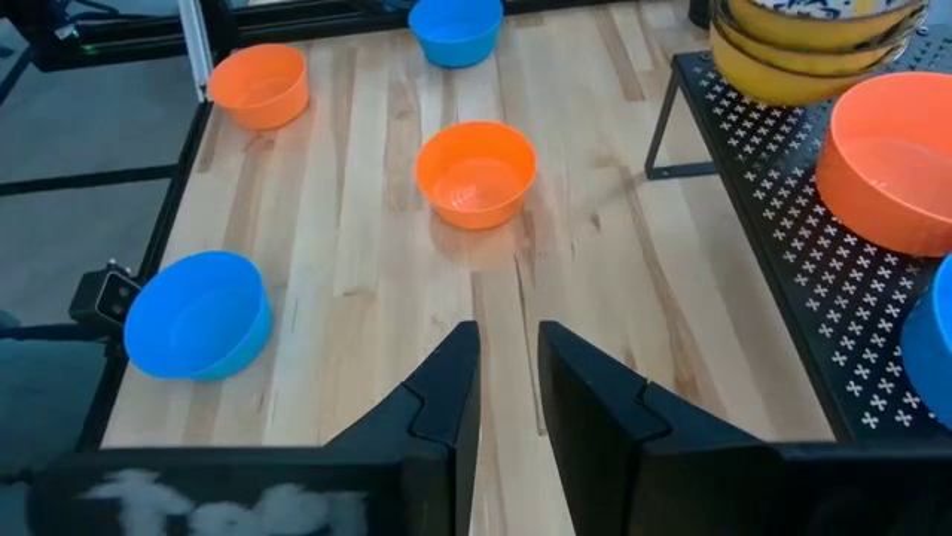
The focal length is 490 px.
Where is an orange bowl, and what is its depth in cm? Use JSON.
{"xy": [478, 157], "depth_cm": 51.4}
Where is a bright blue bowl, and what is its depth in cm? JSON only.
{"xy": [927, 326], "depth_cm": 22.1}
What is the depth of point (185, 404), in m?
0.411
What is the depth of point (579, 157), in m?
0.522
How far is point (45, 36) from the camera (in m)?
0.654
